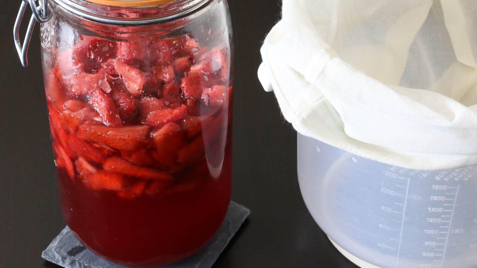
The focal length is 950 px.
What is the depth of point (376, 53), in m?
0.683
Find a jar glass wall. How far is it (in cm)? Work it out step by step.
Position in the image: (142, 131)
Edges: (135, 25), (147, 264)
Size in the image = sqrt((147 - 135)^2 + (264 - 25)^2) = 239 px
Actual size ≈ 14.3 cm
Distance from the camera = focal length * actual size / size in the image = 950 * 14.3 / 239 = 56.8 cm
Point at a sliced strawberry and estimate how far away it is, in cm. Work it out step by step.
Position in the image: (116, 136)
Edges: (77, 132), (149, 140)
Size in the image = sqrt((149 - 77)^2 + (140 - 132)^2) = 72 px
Actual size ≈ 4.2 cm
Distance from the camera = focal length * actual size / size in the image = 950 * 4.2 / 72 = 55.4 cm
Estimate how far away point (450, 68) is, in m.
0.716
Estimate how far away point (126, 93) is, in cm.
55.2
